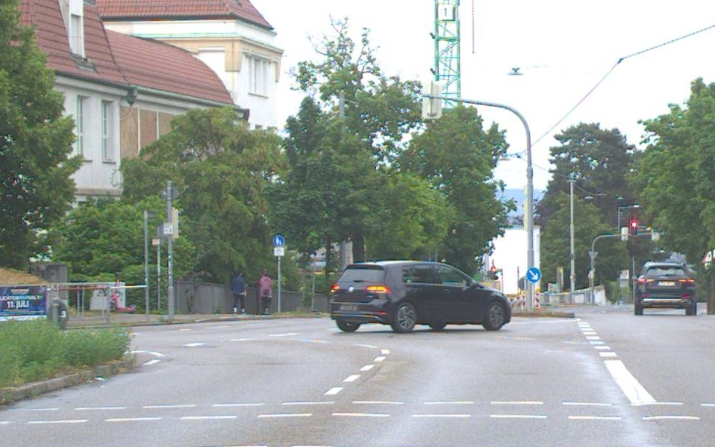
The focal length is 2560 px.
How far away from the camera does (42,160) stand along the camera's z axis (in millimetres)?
77441

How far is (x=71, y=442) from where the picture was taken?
67.3ft

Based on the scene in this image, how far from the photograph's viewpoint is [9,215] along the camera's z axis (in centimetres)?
7985

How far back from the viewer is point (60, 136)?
77344 millimetres

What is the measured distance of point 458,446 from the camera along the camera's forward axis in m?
19.4

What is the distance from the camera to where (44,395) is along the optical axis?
27864 millimetres

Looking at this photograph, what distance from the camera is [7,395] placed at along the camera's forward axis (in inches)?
1049

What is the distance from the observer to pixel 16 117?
2961 inches

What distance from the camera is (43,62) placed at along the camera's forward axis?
7793 cm
